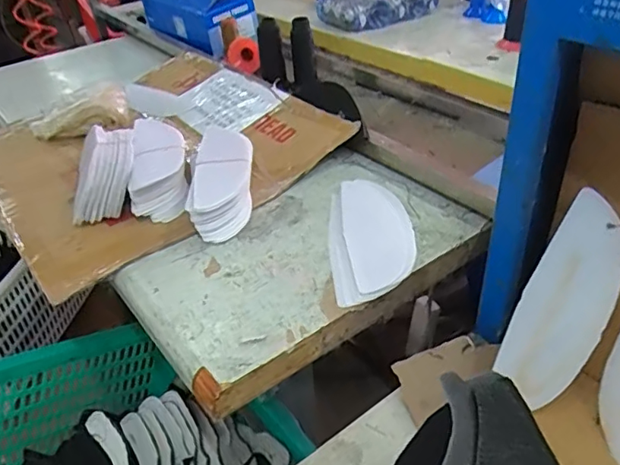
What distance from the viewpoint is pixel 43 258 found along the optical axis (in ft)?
2.324

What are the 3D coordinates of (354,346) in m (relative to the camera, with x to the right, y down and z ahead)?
(0.108, 0.277, 1.327)

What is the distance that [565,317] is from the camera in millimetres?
502

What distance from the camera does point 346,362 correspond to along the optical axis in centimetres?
133.4

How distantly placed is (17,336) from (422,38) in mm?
934

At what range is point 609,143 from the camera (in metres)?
0.473

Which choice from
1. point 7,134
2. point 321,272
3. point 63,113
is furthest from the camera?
point 7,134

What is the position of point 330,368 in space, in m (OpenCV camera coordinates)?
(0.049, 0.330, 1.332)

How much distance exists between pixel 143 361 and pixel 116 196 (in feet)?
1.020

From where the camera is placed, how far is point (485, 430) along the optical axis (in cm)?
23.3

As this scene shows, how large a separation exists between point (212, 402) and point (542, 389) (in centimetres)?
30.4

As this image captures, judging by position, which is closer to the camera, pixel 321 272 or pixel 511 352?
pixel 511 352

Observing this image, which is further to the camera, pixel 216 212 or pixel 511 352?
pixel 216 212

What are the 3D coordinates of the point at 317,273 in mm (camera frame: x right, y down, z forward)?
(9, 47, 625)

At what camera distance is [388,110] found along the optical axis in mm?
971

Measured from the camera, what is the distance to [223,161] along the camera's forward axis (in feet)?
2.418

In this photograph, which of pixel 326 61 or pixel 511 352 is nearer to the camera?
pixel 511 352

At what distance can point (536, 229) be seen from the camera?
0.536 meters

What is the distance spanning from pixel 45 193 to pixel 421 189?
560 mm

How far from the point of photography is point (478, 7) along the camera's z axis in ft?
3.799

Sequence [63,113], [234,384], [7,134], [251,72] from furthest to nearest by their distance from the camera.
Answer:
[251,72] → [7,134] → [63,113] → [234,384]

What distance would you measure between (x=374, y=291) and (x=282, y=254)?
135mm

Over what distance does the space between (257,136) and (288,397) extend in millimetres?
447
